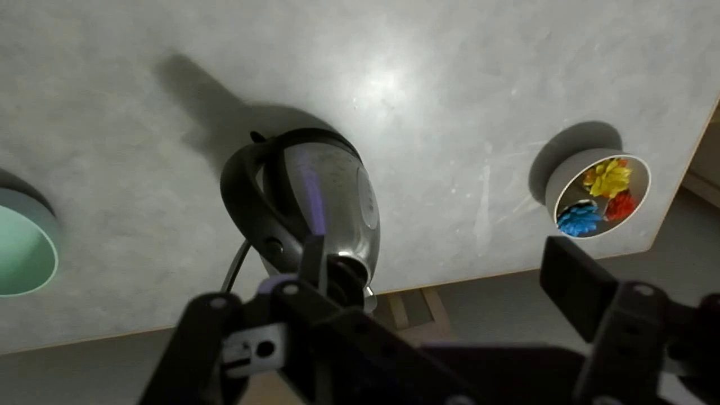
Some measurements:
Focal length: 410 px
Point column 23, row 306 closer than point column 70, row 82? nope
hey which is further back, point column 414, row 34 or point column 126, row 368 point column 126, row 368
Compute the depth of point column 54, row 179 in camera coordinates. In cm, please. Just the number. 53.0
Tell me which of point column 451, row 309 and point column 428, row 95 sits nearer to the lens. point column 428, row 95
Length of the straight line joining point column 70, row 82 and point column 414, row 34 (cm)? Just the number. 40.4
